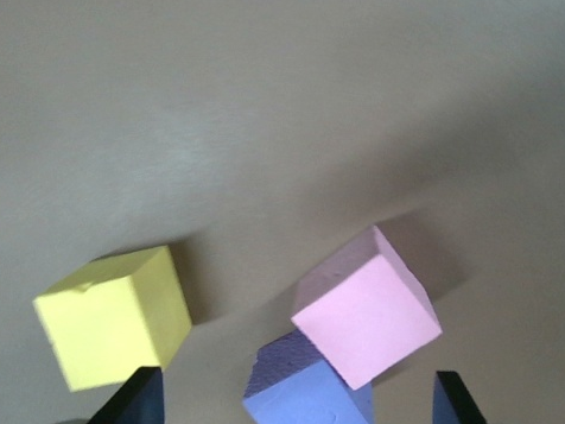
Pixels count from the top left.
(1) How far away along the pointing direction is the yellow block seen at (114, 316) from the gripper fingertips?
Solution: Roughly 9.7 cm.
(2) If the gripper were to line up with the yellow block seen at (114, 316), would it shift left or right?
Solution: From what I can see, left.
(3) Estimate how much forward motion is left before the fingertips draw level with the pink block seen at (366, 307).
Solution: Roughly 9.6 cm ahead of the tips.
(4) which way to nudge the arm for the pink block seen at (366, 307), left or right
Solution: Confirmed: right.
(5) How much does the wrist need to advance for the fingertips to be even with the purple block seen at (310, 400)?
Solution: Estimated 10.9 cm.
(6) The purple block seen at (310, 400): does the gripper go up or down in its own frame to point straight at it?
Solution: Move down.
